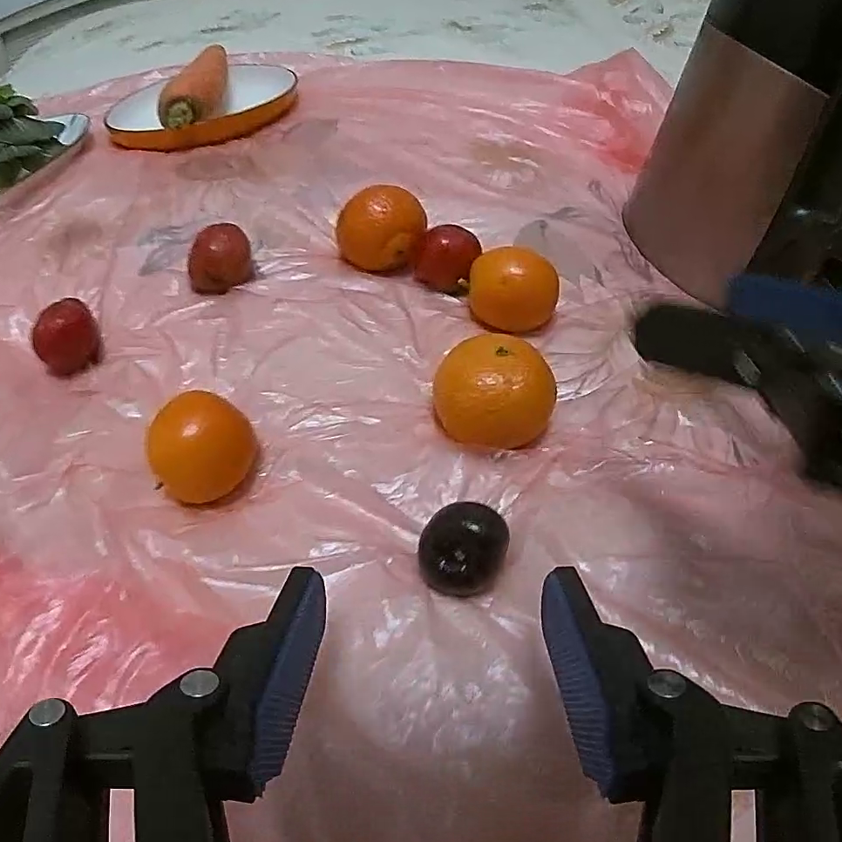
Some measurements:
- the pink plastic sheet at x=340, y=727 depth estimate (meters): 0.12
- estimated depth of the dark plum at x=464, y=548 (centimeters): 15
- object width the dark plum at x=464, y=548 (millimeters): 26
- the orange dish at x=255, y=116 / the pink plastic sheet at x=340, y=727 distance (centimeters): 41
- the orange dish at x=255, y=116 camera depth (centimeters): 34
